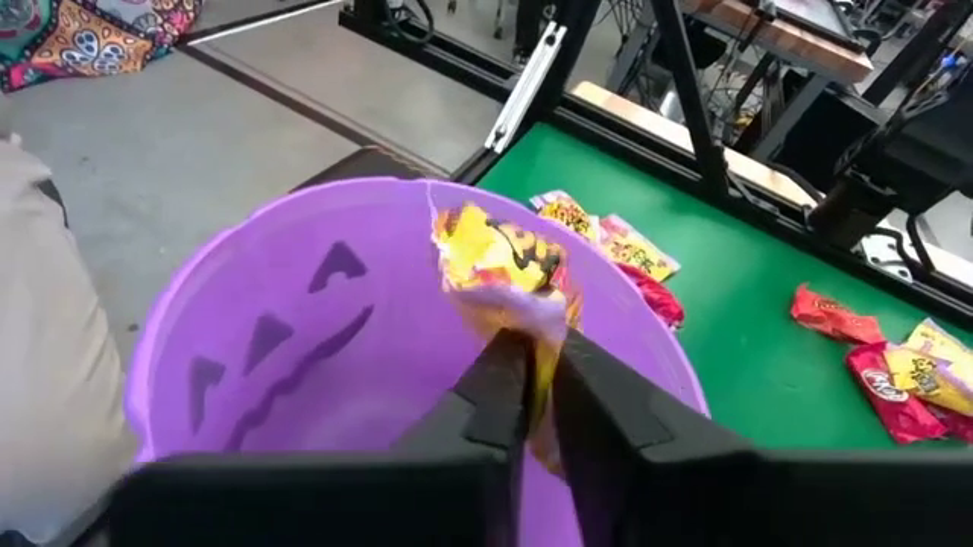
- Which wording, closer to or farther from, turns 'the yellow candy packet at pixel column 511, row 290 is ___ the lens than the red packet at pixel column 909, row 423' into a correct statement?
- closer to
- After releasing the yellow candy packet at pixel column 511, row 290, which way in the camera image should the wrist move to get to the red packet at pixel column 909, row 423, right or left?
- right
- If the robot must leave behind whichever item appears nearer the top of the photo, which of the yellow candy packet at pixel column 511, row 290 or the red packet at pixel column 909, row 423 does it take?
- the red packet
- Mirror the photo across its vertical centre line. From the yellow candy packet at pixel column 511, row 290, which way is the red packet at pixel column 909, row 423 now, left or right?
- left
